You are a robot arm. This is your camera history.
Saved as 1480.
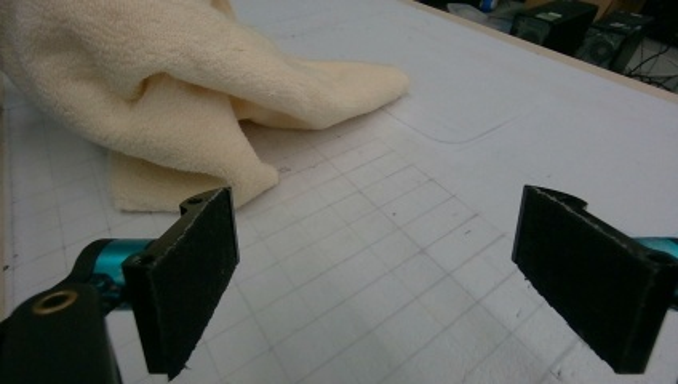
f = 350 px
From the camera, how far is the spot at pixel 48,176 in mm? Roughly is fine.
241 millimetres
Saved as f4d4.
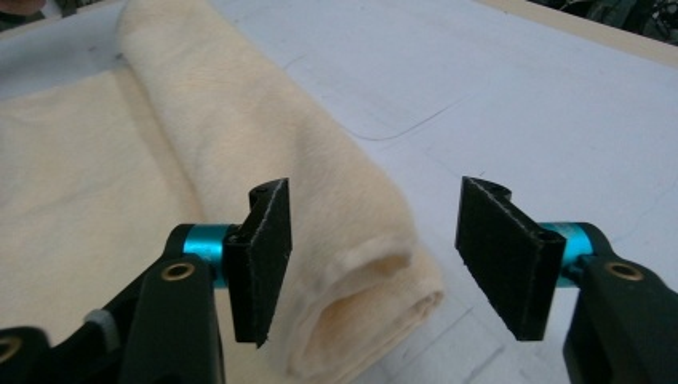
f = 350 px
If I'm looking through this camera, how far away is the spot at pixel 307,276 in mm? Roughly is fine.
118 millimetres
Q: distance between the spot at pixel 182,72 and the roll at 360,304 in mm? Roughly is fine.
220 millimetres
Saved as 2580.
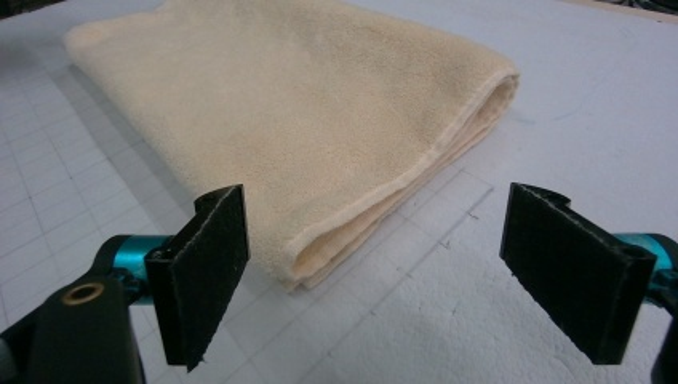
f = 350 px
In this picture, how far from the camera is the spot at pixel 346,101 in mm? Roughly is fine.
204 millimetres
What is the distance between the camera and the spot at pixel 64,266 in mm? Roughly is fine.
172 millimetres
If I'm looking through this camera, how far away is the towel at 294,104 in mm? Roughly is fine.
210 millimetres
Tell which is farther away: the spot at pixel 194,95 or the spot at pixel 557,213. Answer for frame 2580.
the spot at pixel 194,95
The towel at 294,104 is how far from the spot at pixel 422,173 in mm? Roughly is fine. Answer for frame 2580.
89 millimetres
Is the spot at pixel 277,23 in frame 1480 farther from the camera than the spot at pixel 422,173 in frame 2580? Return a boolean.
true
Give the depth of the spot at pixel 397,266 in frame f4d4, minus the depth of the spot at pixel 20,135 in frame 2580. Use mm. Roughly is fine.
-138 millimetres
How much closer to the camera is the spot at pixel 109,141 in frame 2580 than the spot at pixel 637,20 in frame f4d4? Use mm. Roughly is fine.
1079 millimetres
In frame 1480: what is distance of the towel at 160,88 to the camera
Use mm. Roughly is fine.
193 millimetres
